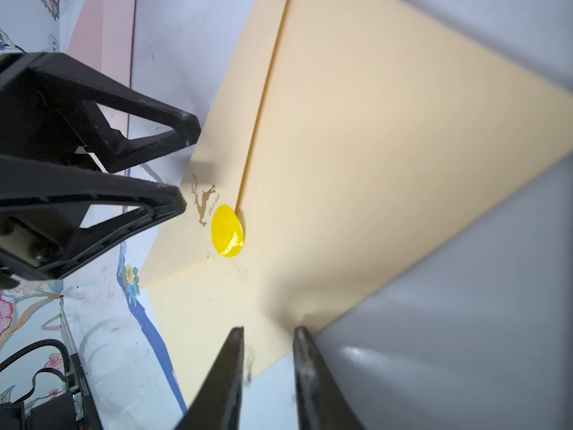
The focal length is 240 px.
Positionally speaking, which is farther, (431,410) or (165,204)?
(165,204)

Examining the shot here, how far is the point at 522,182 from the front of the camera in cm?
5.6

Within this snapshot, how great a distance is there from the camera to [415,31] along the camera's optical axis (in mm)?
65

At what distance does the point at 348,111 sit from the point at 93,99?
123mm

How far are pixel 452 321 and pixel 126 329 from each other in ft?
0.919

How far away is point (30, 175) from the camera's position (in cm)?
7.2

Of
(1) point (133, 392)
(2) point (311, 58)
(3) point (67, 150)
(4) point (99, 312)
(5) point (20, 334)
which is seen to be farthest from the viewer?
(5) point (20, 334)

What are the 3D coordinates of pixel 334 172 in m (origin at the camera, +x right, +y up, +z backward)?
(0.016, 0.014, -0.083)

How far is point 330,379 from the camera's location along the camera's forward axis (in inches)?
2.82

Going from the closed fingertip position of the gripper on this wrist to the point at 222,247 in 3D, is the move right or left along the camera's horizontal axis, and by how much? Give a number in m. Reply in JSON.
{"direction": "left", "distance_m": 0.027}

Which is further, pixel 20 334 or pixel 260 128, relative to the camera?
pixel 20 334

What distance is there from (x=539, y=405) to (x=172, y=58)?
0.210 m

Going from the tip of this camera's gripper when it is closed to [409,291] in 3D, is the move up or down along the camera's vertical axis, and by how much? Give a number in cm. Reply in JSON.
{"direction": "up", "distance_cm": 2.7}

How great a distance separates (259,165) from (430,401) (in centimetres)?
9.4

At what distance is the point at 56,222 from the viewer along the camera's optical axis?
0.096 metres

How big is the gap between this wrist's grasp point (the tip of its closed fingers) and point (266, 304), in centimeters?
1.6

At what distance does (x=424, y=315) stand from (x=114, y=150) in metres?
0.171

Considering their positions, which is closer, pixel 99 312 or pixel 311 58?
pixel 311 58

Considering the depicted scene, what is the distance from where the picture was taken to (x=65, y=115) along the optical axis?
117mm

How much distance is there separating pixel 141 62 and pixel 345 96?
19.0cm

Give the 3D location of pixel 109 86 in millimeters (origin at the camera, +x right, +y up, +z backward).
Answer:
(-87, 59, -110)

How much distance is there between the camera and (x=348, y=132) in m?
0.079

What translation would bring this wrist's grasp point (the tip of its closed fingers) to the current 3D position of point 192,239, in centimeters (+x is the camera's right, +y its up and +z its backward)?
(-5.2, 3.3, -4.9)

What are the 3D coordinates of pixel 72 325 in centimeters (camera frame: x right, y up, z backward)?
(-42.1, -20.4, -44.8)

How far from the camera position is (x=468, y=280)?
2.54 inches

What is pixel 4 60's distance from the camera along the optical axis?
0.341 ft

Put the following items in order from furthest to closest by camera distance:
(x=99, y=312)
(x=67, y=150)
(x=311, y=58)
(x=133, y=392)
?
(x=99, y=312) > (x=133, y=392) > (x=67, y=150) > (x=311, y=58)
